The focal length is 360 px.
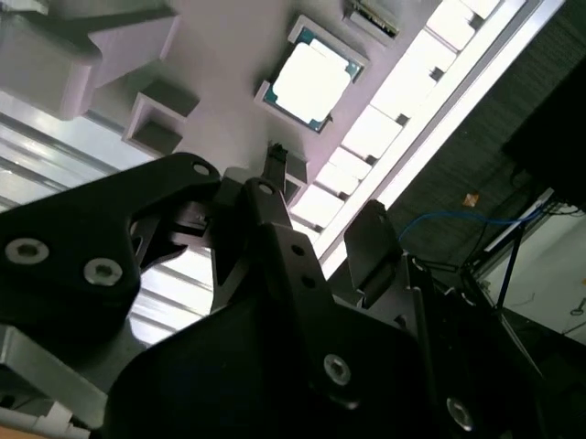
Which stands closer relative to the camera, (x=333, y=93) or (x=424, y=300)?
(x=424, y=300)

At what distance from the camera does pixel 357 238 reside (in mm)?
145

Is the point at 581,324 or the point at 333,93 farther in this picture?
the point at 581,324

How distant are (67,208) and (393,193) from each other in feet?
0.89

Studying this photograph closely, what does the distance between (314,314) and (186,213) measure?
5.2 cm

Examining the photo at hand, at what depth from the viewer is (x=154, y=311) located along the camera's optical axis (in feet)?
1.28

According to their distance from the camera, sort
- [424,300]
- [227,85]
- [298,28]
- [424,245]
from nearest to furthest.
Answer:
[424,300] < [298,28] < [227,85] < [424,245]

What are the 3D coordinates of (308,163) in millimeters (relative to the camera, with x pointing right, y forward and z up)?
(13, 292, 44)

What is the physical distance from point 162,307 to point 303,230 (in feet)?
0.59

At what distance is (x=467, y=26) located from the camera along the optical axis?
245 millimetres

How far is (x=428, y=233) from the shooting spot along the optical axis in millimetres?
1272

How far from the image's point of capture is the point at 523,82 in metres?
0.99

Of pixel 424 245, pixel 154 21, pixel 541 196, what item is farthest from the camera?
pixel 424 245

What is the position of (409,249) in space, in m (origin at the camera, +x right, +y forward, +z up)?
(0.426, 1.310, -0.115)

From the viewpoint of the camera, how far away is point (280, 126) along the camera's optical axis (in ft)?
0.91

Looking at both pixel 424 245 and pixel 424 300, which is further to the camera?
pixel 424 245

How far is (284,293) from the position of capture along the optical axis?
7.7 cm

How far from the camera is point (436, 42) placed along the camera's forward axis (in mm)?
250

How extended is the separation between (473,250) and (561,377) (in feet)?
2.44

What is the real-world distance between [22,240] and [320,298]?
2.31 inches

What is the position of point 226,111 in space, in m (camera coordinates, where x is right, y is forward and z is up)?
(-0.049, 0.270, 0.080)

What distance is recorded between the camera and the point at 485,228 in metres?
1.25
